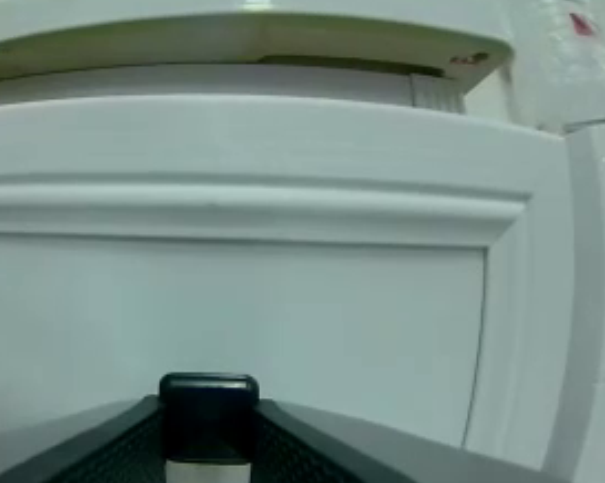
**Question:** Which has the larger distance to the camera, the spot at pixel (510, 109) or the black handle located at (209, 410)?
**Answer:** the spot at pixel (510, 109)

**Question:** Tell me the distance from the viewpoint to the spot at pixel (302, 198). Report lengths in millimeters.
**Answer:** 115 millimeters

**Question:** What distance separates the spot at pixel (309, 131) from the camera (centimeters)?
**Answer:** 12 centimeters

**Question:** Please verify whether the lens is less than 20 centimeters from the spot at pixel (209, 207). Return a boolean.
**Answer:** true

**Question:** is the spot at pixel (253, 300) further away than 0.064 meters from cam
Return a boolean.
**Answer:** true

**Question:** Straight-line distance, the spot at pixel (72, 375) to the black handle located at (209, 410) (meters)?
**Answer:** 0.06 meters

